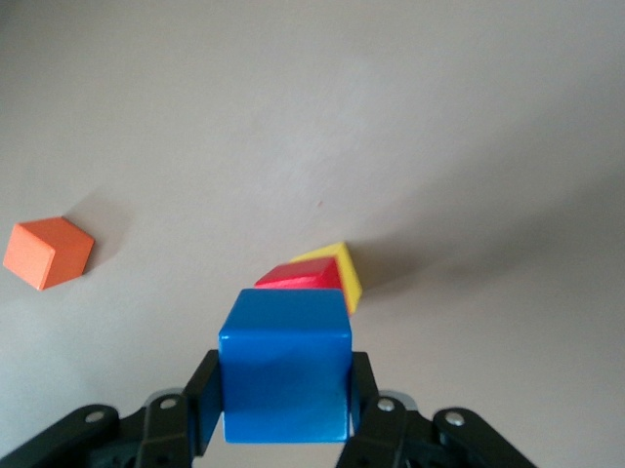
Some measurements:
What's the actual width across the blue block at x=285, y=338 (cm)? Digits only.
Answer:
5.0
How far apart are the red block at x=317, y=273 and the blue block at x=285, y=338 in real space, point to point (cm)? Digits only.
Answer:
9.5
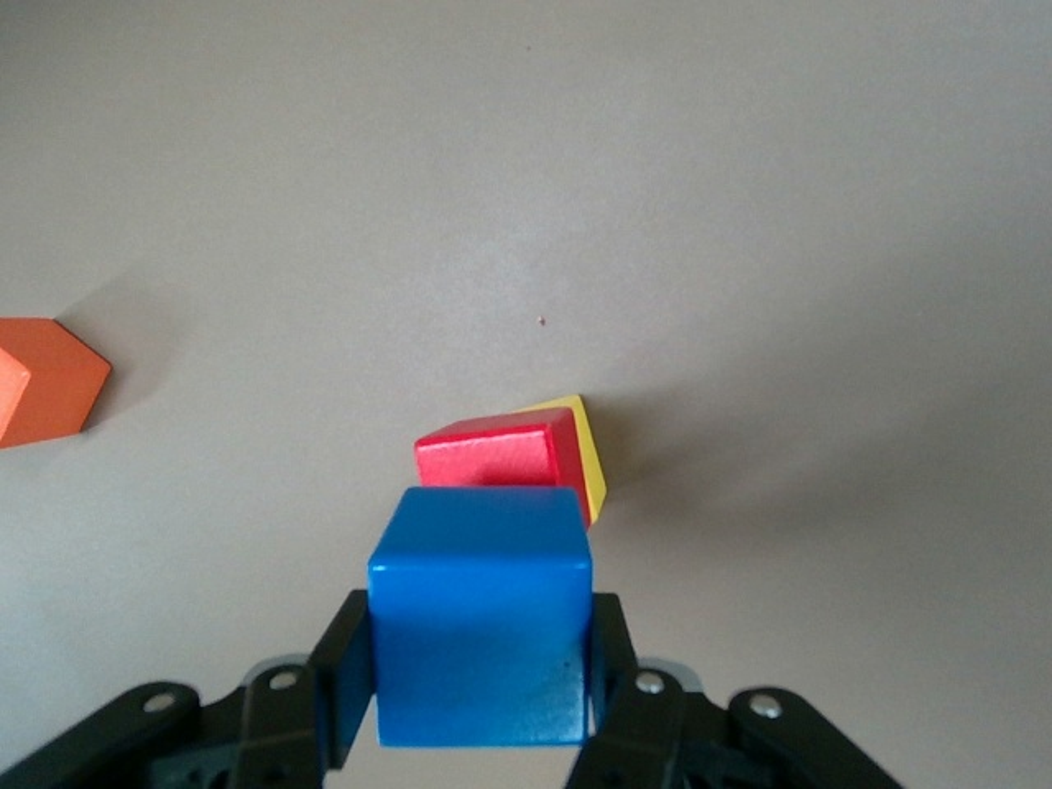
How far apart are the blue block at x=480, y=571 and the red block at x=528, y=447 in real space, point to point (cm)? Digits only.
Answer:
6.6
